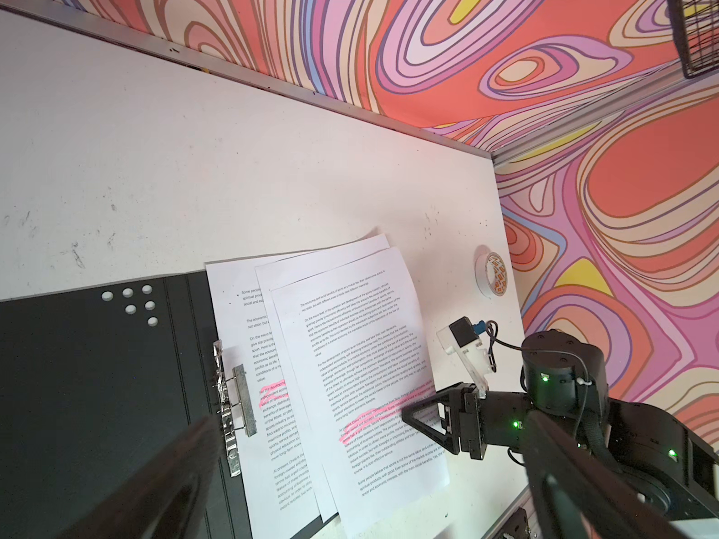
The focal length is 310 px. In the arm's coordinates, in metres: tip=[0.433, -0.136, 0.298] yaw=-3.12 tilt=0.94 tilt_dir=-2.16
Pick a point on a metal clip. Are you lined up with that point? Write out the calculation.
Metal clip: at (233, 403)
Spot straight below the gripper: (187, 376)
Offset right in the image ≈ 0.046 m
Offset up in the image ≈ -0.028 m
Image right, in the arm's axes = (cos(yaw), sin(yaw)) = (cos(-3.12), sin(-3.12)) = (-1.000, -0.022)
Image up, in the arm's axes = (-sin(yaw), cos(yaw)) = (0.022, -1.000)
Move = offset right * image right + offset up * image up = 0.046 * (-1.000, -0.022) + (-0.028) * (0.022, -1.000) = (-0.047, 0.027) m
Target = tip + move = (0.433, -0.136) + (-0.047, 0.027) = (0.386, -0.109) m
Distance to move = sqrt((-0.047)^2 + 0.027^2) = 0.054 m
Lined up (within 0.02 m)? 0.054 >= 0.02, so no
